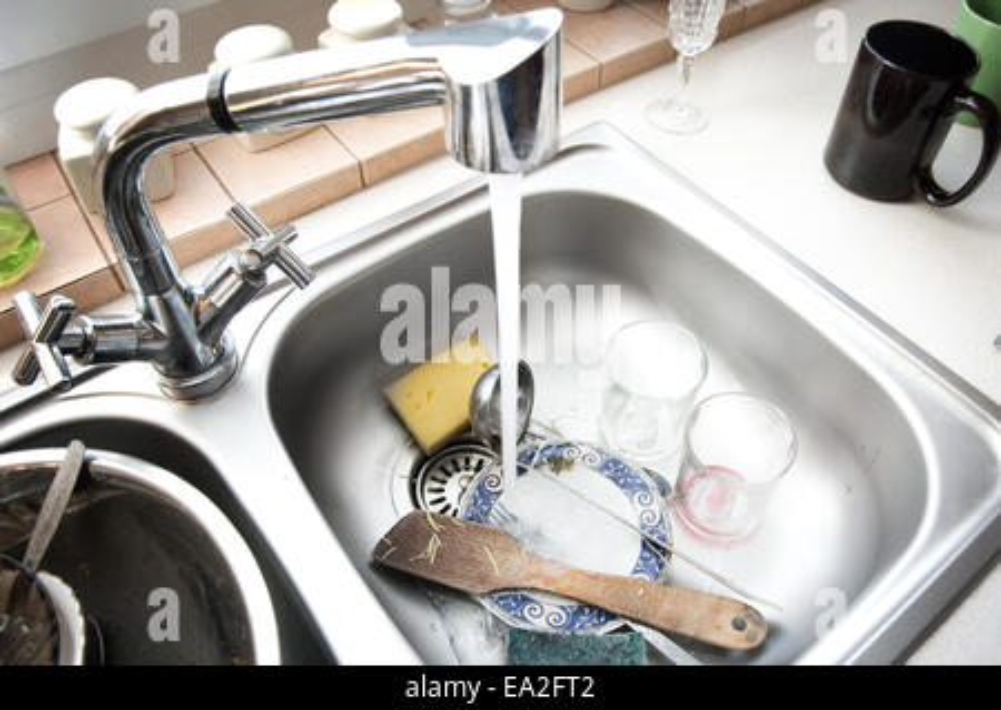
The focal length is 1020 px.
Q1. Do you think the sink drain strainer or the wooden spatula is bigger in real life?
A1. The wooden spatula.

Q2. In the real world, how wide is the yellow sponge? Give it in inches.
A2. 2 in.

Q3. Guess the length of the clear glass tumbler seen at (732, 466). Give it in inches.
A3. 4 in.

